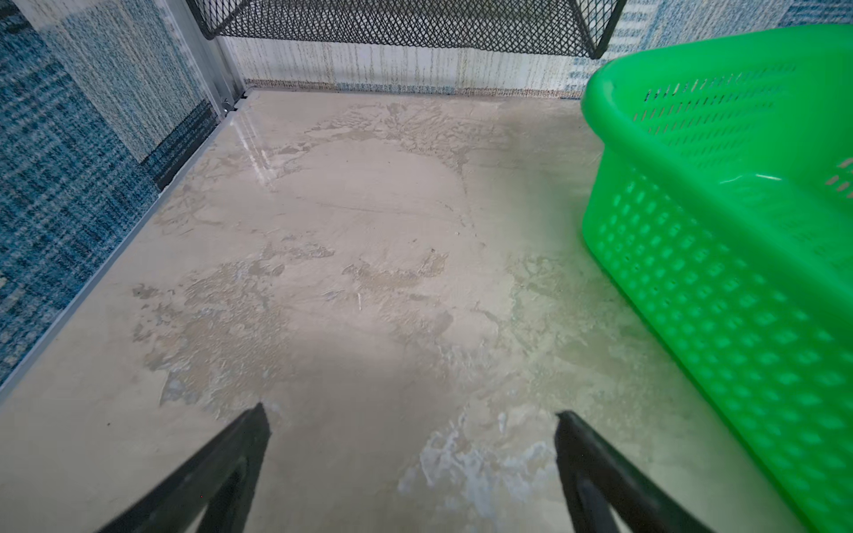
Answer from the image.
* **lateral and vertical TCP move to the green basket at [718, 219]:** 4.8 inches to the right, 1.9 inches up.
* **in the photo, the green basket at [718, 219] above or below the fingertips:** Above.
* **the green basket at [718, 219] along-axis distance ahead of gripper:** 1.9 inches.
